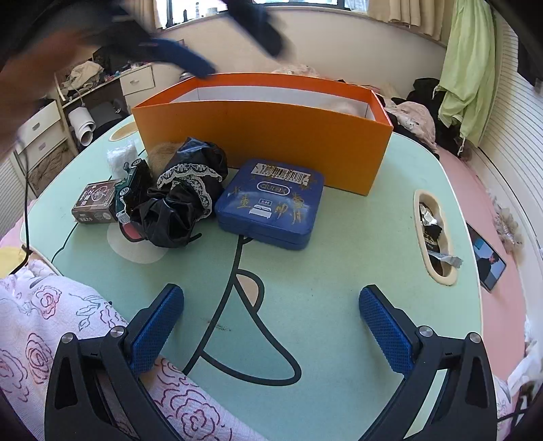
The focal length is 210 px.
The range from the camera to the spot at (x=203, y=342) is 10 centimeters.
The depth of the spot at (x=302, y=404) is 7 centimeters.
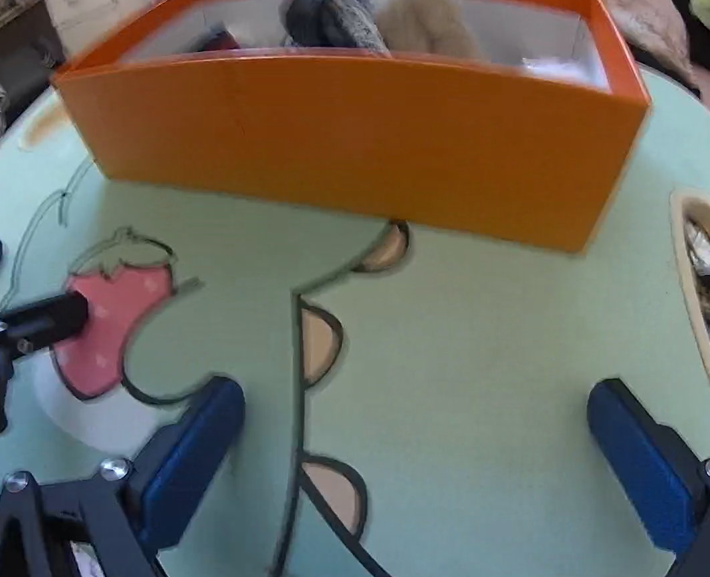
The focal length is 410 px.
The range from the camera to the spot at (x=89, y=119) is 15 centimeters.
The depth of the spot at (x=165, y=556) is 10 centimeters.
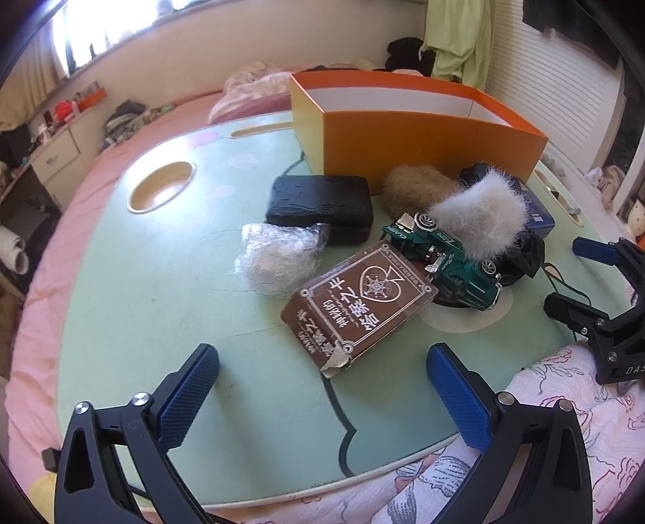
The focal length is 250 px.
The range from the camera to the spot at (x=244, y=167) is 19 centimeters.
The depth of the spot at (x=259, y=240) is 12 centimeters.
